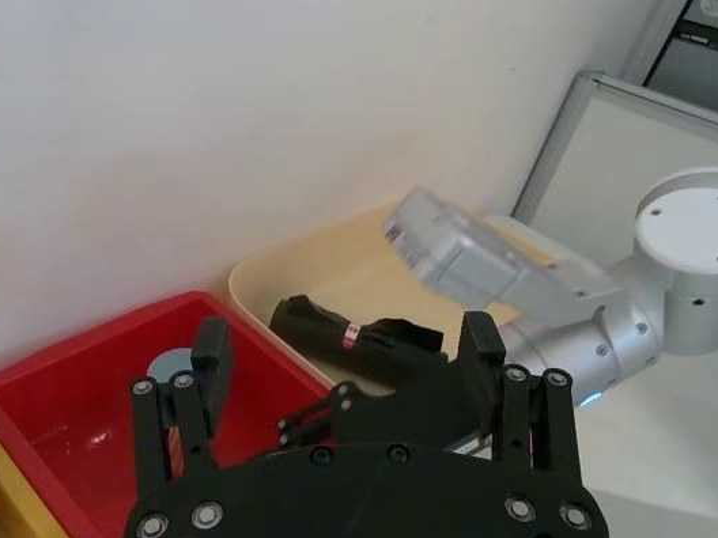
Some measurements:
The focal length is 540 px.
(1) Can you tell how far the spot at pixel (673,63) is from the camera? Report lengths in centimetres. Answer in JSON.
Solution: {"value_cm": 110.3}
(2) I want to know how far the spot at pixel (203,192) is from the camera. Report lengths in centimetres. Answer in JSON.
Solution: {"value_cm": 40.4}
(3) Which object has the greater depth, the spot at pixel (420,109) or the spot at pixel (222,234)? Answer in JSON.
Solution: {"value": "spot at pixel (420,109)"}
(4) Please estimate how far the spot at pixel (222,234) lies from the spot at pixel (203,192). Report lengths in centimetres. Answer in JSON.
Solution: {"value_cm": 5.2}
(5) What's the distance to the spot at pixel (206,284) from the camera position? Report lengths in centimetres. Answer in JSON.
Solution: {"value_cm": 46.3}
